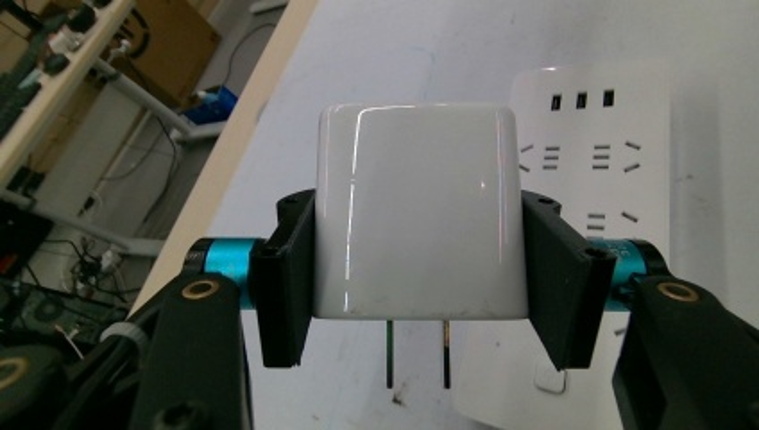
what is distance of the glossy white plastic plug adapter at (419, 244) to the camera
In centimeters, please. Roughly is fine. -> 9 centimeters
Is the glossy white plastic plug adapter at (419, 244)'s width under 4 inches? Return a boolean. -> true
